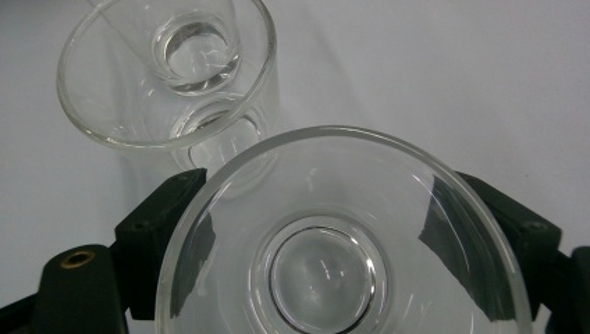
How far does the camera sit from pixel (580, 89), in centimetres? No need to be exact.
~18 cm

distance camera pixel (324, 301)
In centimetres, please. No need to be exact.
~11 cm

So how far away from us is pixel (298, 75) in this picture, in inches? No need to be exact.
~8 in

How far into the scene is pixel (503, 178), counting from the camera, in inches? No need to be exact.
~6 in

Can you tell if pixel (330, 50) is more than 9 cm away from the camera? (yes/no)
yes

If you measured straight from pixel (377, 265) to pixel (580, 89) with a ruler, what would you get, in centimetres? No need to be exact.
~17 cm

